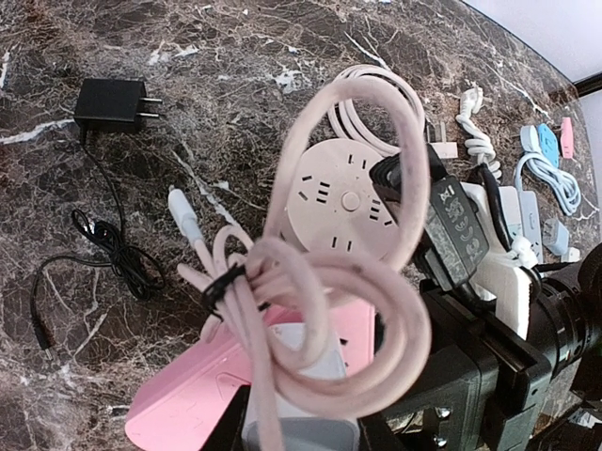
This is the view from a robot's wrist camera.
Query: How far away does the plug at (301, 427) sit from the point where this was shot (centimetres)?
Result: 6.4 centimeters, roughly.
Query: does point (333, 58) exceed 65 centimeters in distance from the camera
Result: no
Query: From the viewpoint of this shot, is the round socket at (343, 201) under 54 centimeters away?
Result: yes
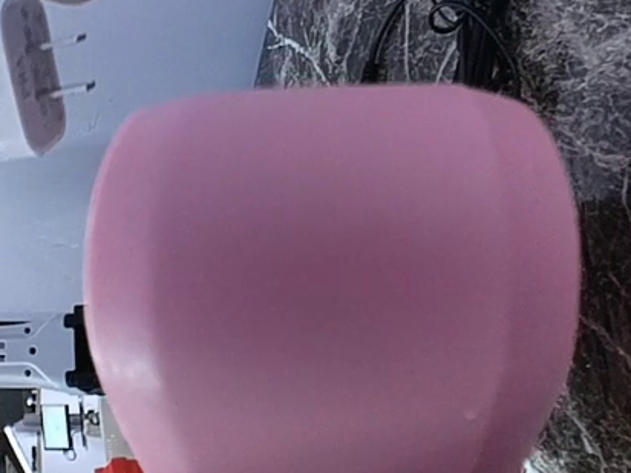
Query: How far away does point (75, 432) sit from the point where this was shot (centimetres)?
Result: 304.7 centimeters, roughly.
Query: does point (86, 176) exceed 100 centimeters in distance from the camera
Result: no
Query: From the viewpoint of this shot, is point (323, 80) under 50 centimeters away?
Result: yes
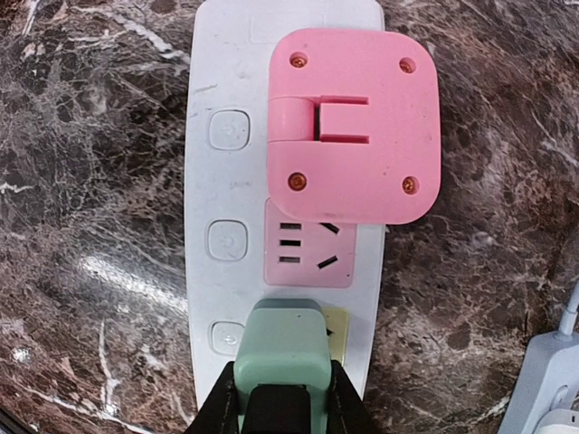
Query: How far away does the white power strip at (227, 181) sit from the point where this was shot (centimetres)?
Result: 11.4 centimeters, roughly.
Query: does the pink square adapter at (353, 127) exceed 20 centimeters in distance from the camera
Result: no
Query: From the viewpoint of this shot, is the mint-green plug at (282, 347) under 5.4 centimeters away?
Result: no
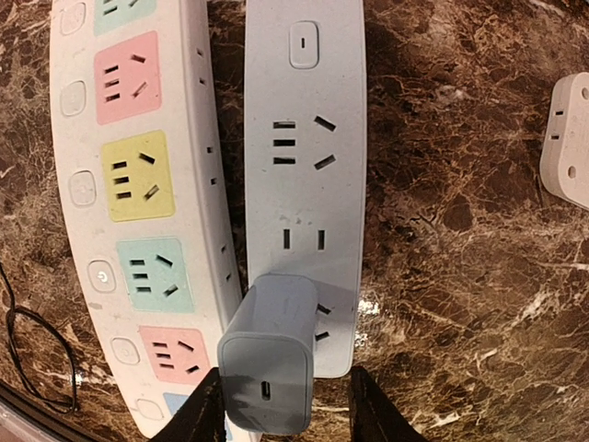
Query: How far away does the grey-blue power strip at (304, 138) sit from the point where this was shot (centimetres)?
Result: 10.7 centimeters, roughly.
Query: does the grey-blue charger plug at (271, 354) exceed 4.7 centimeters in distance from the camera
Result: yes
Query: From the viewpoint of this shot, is point (46, 303) under 40 centimeters away?
Result: yes
